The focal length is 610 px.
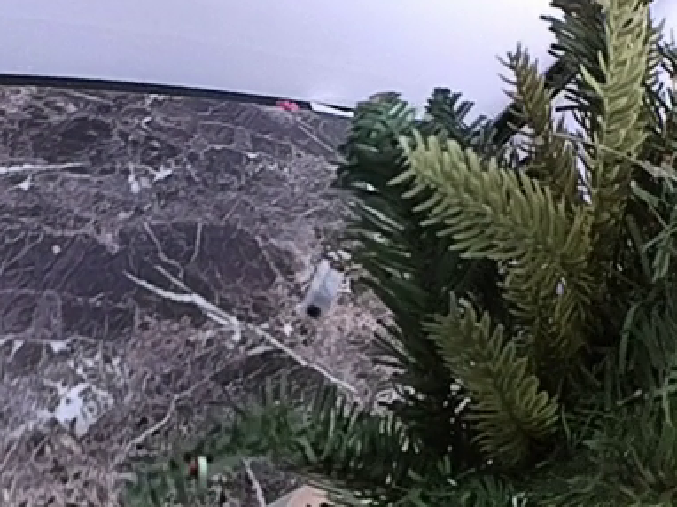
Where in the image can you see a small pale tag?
(323,288)

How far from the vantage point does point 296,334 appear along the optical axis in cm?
40.1

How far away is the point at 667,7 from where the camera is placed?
2.451 feet

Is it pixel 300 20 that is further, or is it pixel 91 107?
pixel 300 20

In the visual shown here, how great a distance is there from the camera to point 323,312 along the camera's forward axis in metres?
0.430

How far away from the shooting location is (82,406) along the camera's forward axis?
27.9 cm

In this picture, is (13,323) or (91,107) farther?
(91,107)

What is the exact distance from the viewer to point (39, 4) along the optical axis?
37.5 centimetres

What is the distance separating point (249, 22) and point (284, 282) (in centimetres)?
24.0

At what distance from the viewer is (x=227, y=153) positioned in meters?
0.475

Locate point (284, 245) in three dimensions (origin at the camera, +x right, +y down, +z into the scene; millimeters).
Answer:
(-40, -6, 448)

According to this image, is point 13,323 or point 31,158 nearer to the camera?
point 13,323

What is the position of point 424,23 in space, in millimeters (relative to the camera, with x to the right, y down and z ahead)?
(96, -249, 628)

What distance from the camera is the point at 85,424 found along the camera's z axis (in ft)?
0.900

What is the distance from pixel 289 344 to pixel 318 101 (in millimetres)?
346

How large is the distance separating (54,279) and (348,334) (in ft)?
0.683

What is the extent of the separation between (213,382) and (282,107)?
31.9 cm

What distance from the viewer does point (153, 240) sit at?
374 millimetres
